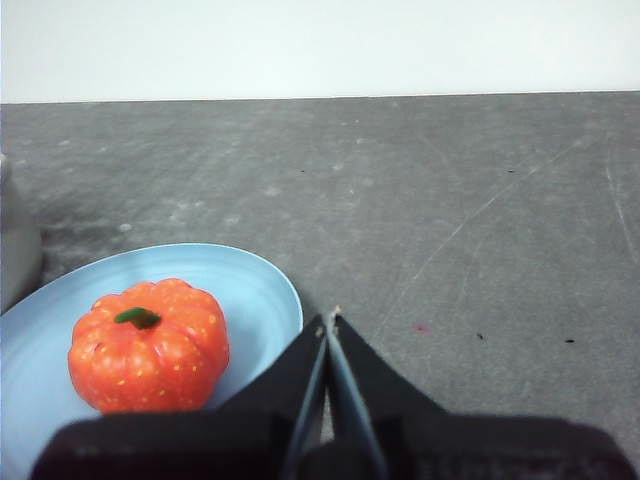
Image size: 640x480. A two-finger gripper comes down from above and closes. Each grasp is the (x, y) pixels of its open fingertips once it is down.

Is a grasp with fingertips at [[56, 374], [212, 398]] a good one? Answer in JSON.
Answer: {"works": true}

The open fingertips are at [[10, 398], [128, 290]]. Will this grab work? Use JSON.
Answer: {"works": false, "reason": "misses"}

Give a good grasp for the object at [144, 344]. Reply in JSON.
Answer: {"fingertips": [[62, 387], [231, 314]]}

